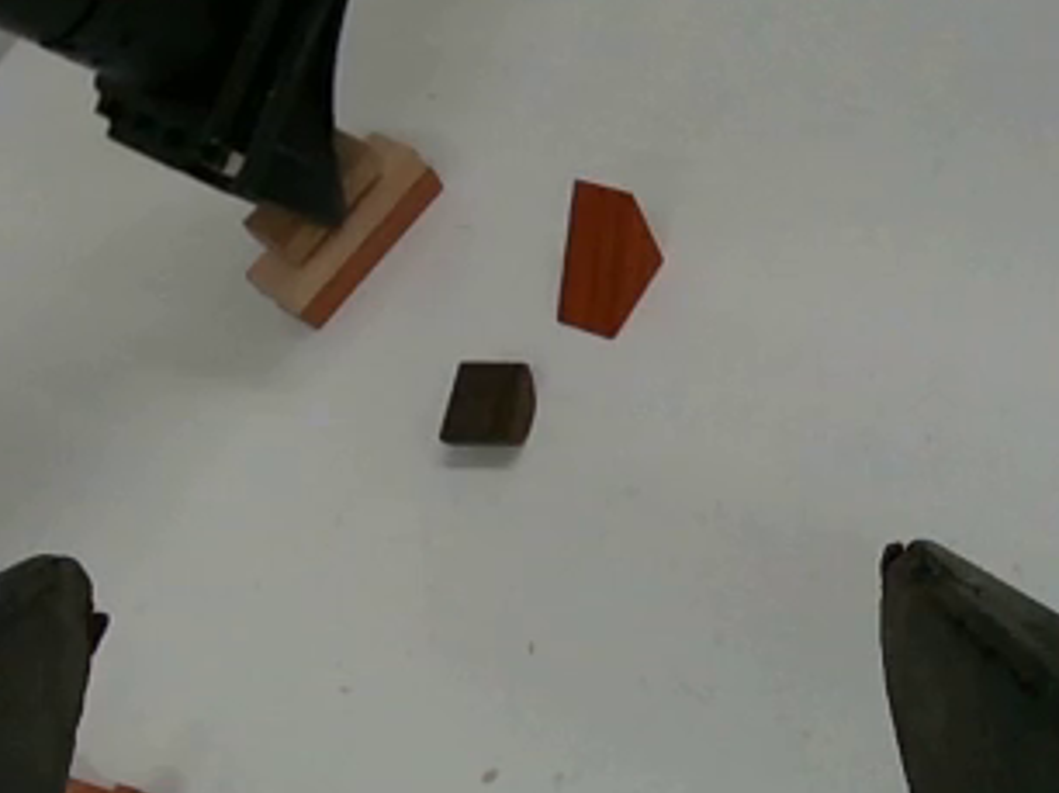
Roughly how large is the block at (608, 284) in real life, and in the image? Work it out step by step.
Physical span ≈ 5.7 cm
Edge pixels: (602, 337), (620, 193)
Span in pixels = √((620 - 602)² + (337 - 193)²) = 145 px
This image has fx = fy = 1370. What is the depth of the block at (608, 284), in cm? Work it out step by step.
Distance = focal length × physical span / span in pixels = 1370 × 5.7 / 145 = 53.9 cm
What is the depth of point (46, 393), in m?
0.65
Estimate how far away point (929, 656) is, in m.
0.13
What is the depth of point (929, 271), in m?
0.50
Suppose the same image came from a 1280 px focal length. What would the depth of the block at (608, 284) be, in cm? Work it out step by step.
Distance = focal length × physical span / span in pixels = 1280 × 5.7 / 145 = 50.3 cm
